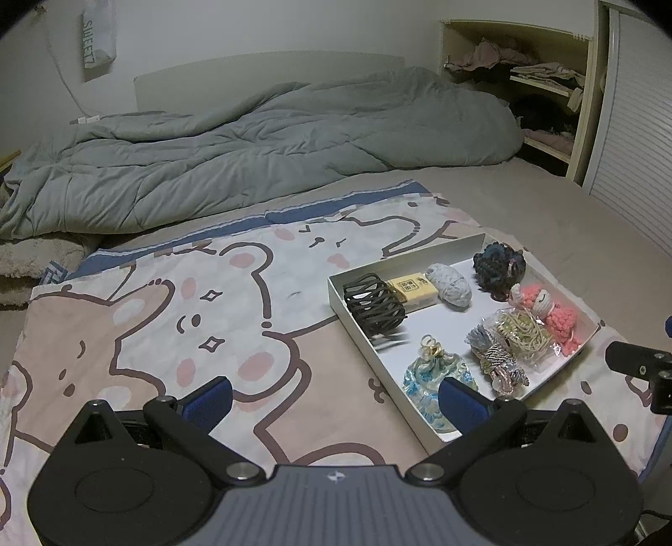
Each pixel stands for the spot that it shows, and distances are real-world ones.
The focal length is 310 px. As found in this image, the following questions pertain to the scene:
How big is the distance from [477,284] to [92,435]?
52.5 centimetres

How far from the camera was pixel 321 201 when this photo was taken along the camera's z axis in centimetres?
72.3

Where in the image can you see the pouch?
(433, 378)

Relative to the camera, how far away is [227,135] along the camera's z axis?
843mm

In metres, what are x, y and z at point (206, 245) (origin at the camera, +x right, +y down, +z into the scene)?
(-0.248, -0.119, 0.558)

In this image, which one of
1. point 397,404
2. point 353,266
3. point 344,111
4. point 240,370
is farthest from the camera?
point 344,111

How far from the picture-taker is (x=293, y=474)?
0.060 meters

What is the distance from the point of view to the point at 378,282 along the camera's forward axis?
0.427 metres

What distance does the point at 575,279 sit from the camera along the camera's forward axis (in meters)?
0.522

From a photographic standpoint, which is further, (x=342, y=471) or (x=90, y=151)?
(x=90, y=151)

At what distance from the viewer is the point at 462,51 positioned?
1.107 metres

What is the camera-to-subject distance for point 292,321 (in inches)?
17.22

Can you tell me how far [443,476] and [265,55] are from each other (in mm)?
1360

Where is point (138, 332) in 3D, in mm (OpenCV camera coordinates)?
(-306, 39, 417)

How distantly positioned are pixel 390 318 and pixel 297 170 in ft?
1.858

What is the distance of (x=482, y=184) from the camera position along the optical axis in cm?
83.5

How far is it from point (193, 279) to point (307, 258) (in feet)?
0.663

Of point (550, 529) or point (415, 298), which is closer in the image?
point (550, 529)
